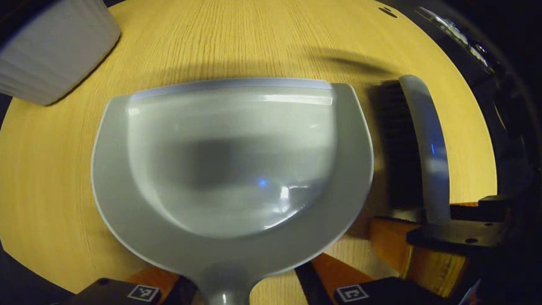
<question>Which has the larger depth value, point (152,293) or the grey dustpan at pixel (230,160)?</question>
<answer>the grey dustpan at pixel (230,160)</answer>
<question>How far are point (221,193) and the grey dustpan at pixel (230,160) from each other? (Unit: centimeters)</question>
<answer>~3 cm</answer>
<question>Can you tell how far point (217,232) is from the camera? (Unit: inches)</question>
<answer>~5 in</answer>
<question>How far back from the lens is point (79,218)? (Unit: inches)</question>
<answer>~4 in</answer>
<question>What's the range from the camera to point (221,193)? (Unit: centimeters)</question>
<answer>~13 cm</answer>
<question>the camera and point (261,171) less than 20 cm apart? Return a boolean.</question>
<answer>true</answer>
